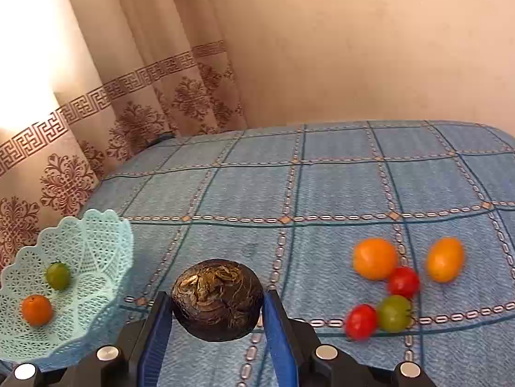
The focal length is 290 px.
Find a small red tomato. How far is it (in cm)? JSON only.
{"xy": [360, 326], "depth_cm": 18.3}
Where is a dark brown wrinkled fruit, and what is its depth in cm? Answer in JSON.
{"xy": [218, 295], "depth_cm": 11.2}
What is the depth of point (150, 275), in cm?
31.0
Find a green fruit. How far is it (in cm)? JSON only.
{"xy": [394, 312], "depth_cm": 17.7}
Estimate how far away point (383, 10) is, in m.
0.670
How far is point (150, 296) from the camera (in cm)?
28.7
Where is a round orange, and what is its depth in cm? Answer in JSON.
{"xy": [375, 257], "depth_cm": 21.6}
